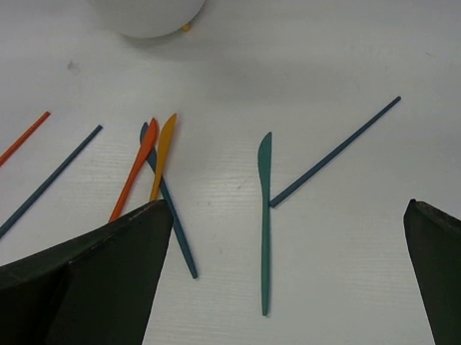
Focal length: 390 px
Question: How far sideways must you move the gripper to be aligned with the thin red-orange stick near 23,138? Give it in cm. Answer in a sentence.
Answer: I need to move sideways to line up with the thin red-orange stick near 23,138, and the move is 31.0 cm left.

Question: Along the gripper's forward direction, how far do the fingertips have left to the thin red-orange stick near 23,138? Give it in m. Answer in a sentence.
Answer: To be level with the thin red-orange stick near 23,138, the gripper must still advance 0.231 m.

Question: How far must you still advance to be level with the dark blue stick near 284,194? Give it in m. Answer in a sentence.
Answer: Depth-wise, along the approach, the dark blue stick near 284,194 lies in front of the fingers by 0.154 m.

